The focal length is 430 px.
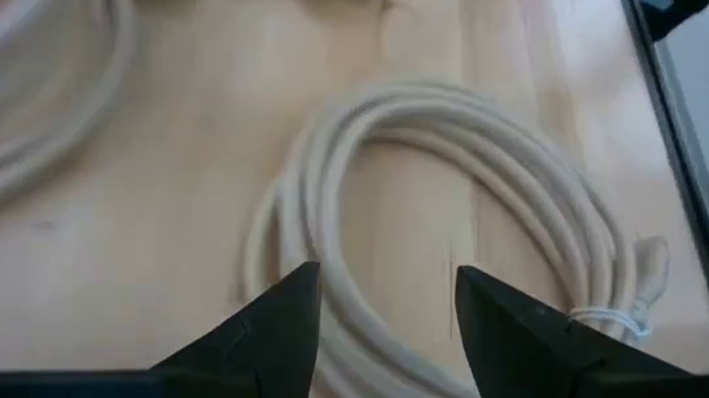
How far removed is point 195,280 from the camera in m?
0.160

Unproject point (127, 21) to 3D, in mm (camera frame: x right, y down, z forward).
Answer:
(-97, -75, 180)

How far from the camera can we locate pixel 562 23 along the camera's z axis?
0.280 m

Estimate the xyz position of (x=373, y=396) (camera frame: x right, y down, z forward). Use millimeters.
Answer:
(7, 71, 153)

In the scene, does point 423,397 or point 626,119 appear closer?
point 423,397

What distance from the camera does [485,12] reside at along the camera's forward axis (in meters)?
0.260

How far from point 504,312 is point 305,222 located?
105mm

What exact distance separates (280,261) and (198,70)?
0.322 ft

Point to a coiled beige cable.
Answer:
(453, 257)

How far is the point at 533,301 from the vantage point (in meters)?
0.083

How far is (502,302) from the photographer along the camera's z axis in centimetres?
8.2

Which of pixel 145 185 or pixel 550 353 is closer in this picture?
pixel 550 353

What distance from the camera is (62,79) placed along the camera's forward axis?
0.523 feet

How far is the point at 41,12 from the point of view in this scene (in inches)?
5.93

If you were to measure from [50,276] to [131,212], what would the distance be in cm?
3.4

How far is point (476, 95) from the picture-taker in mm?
215

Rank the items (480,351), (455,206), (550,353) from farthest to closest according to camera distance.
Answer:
(455,206)
(480,351)
(550,353)

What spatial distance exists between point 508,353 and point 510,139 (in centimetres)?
15.8
